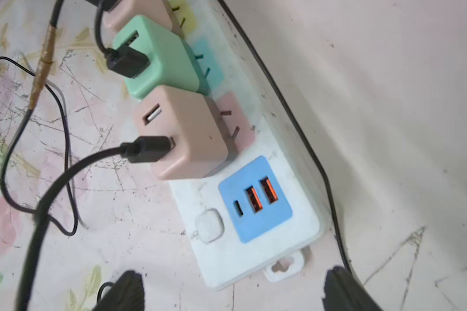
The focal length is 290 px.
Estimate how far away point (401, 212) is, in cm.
15.5
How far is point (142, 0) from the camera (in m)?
0.16
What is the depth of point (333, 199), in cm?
16.9
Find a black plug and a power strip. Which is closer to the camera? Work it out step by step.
Black plug: pixel (145, 152), depth ≈ 12.1 cm
Power strip: pixel (271, 217), depth ≈ 15.4 cm
Depths: 12.1 < 15.4
Answer: black plug
